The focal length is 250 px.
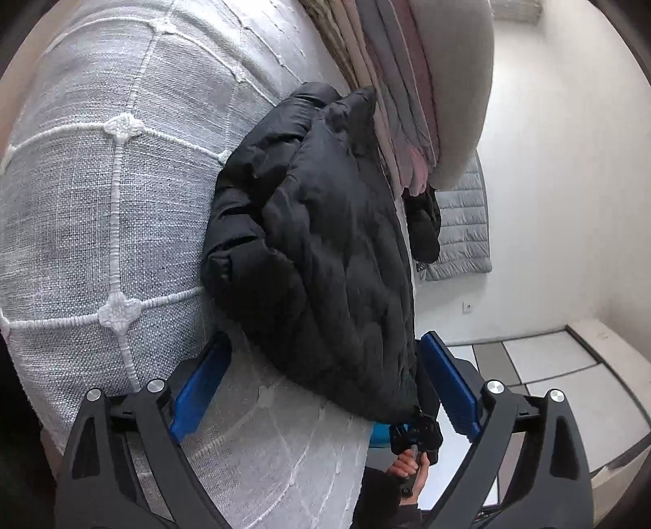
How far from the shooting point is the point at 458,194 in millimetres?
1903

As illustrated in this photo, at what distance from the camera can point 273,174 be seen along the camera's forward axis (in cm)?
13.1

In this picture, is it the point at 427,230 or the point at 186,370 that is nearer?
the point at 186,370

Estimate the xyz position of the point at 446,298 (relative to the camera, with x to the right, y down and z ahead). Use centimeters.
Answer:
(113.5, 29.9, 212.2)

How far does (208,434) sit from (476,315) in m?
2.45

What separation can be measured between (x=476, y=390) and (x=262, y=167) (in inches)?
5.77

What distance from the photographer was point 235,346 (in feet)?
0.45

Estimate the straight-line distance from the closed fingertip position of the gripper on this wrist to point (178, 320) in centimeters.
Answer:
7.5

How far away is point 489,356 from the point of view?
1751 millimetres

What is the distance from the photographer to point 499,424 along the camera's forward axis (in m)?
0.05

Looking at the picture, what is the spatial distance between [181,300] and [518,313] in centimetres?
260.1

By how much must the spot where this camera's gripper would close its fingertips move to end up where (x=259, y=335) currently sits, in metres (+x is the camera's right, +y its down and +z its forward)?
(-0.036, 0.005, 0.005)

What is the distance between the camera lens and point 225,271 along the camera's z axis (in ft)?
0.34

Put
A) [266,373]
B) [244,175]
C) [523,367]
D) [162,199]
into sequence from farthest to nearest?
1. [523,367]
2. [266,373]
3. [244,175]
4. [162,199]

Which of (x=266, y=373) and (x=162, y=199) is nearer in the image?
(x=162, y=199)

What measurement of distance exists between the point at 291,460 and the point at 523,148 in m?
2.63

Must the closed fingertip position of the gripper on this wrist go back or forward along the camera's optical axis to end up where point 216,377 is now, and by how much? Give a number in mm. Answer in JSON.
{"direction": "back", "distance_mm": 38}

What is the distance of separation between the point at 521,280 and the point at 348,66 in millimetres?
2260

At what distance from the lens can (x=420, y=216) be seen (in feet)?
4.73

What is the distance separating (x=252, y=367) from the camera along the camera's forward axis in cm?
14.8

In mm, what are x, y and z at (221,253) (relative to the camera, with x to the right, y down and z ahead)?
(-44, -6, 103)

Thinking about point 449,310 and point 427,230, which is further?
point 449,310

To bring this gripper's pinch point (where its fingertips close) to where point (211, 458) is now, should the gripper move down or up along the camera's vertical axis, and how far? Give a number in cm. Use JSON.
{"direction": "down", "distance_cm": 7.4}

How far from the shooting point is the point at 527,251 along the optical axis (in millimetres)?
1719

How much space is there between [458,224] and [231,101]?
217.2 centimetres

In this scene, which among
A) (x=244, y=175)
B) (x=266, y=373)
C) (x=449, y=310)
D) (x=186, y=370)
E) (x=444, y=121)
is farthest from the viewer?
(x=449, y=310)

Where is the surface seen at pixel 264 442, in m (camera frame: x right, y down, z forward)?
(-0.042, 0.125, 0.142)
